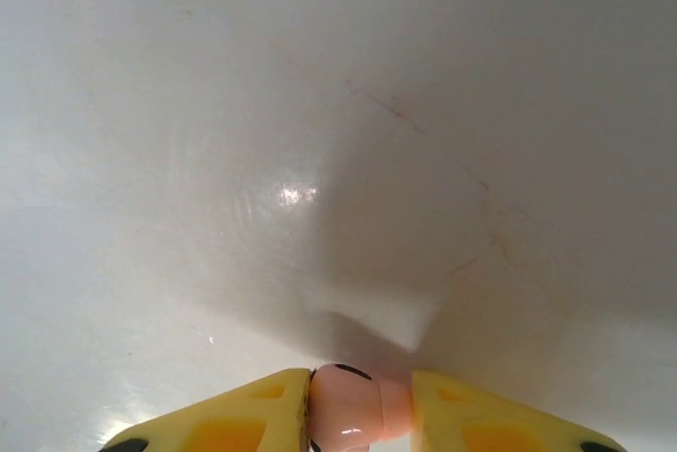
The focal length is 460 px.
Query: Fingertips to the small salmon-pink stemmed earbud @ 356,409: how far (millimeters)? Format: JSON
Result: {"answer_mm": 6}
